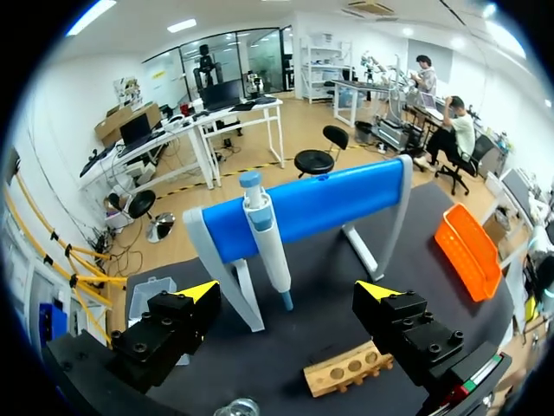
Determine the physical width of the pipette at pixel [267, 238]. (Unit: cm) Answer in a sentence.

The pipette at pixel [267, 238] is roughly 2.3 cm across.

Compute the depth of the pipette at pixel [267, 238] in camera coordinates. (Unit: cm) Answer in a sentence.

Looking through the camera, the pipette at pixel [267, 238] is about 16.1 cm away.

